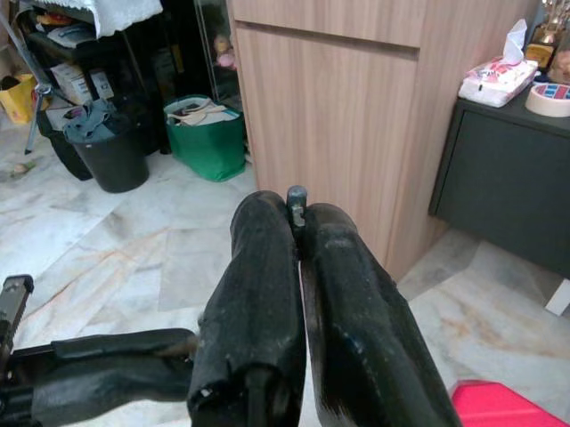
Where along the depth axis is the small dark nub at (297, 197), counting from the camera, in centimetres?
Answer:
9.5
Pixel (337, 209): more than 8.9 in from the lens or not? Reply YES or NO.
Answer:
NO
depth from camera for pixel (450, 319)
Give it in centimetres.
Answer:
101.9
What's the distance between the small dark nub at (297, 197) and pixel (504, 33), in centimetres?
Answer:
96.7
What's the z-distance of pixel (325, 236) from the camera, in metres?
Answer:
0.074
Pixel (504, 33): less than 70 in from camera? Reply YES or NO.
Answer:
YES
